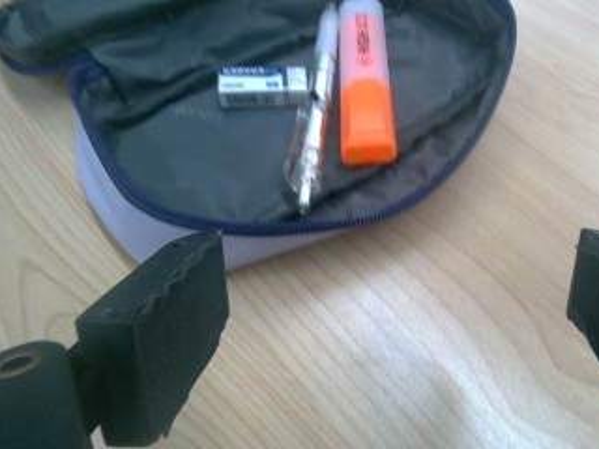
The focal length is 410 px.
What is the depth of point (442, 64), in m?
0.22
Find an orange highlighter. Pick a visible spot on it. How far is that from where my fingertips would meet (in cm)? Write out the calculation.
Where the fingertips would meet: pixel (394, 247), depth ≈ 11.2 cm
Orange highlighter: pixel (367, 105), depth ≈ 18.1 cm
Forward = object depth - fingertip depth = 18.1 - 11.2 = 6.9 cm
Right of the fingertips ≈ -0.6 cm
Down from the fingertips ≈ -5.9 cm
Total distance = sqrt(forward^2 + right^2 + down^2) = sqrt(6.9^2 + (-0.6)^2 + (-5.9)^2) = 9.1 cm
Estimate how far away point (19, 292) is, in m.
0.15
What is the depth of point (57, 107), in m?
0.21
